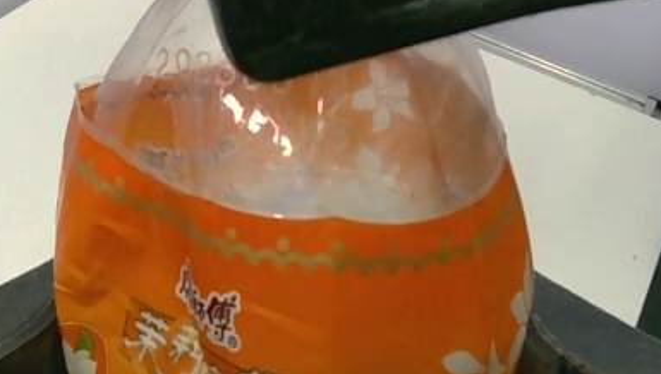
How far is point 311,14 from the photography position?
59 millimetres

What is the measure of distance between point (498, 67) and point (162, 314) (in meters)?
0.768

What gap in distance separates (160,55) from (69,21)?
0.788m

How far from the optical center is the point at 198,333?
7.5 cm

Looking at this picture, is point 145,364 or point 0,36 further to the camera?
point 0,36

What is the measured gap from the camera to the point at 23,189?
640mm

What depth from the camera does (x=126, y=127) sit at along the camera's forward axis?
3.07 inches

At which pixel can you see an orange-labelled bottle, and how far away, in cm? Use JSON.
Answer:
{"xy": [291, 309], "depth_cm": 7.1}

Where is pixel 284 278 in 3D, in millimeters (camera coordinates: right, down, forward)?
(-4, 9, 71)

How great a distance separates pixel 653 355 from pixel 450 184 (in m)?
0.029

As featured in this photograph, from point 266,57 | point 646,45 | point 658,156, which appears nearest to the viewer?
point 266,57

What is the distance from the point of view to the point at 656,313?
23.94 inches

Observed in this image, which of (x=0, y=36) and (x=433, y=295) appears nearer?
(x=433, y=295)

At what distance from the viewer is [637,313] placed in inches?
23.89

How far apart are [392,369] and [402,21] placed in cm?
3.4

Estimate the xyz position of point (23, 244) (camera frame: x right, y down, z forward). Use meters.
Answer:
(-0.248, 0.046, 0.602)

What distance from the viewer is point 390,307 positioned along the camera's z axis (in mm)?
72

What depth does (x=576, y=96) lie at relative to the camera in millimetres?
783
